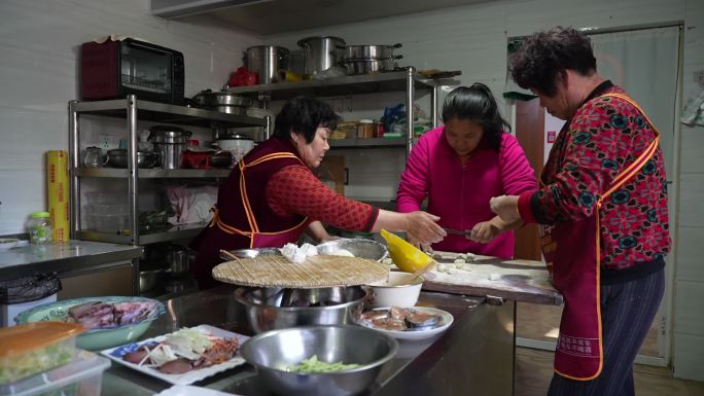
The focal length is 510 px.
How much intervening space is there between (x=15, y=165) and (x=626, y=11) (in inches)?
152

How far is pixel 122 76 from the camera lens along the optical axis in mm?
3037

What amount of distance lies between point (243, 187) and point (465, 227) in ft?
3.59

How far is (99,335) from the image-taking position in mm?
1147

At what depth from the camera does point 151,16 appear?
3.66 m

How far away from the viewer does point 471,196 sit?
248 centimetres

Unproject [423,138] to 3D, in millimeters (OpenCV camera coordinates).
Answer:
(367, -306, 2637)

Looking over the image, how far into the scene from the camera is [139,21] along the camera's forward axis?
3570 millimetres

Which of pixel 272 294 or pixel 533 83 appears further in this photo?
pixel 533 83

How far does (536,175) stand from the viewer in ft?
12.9

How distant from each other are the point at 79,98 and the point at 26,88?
1.08ft

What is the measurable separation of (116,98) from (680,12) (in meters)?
3.50

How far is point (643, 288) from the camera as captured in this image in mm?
1531

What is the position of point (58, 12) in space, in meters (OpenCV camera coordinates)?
(-1.74, -1.10, 3.04)

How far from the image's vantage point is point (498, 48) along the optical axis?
3723 mm

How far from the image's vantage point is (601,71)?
3.52m

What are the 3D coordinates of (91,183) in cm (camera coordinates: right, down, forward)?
(-169, -9, 332)

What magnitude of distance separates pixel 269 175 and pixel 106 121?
1922mm

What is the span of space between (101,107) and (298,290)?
7.57 ft

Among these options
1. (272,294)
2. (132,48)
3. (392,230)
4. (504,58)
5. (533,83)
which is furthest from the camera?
(504,58)

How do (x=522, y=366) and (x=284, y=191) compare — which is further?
(x=522, y=366)

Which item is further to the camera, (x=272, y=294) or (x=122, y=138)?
(x=122, y=138)

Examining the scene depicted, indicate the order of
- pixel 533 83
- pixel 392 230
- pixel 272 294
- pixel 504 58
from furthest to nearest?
pixel 504 58, pixel 392 230, pixel 533 83, pixel 272 294
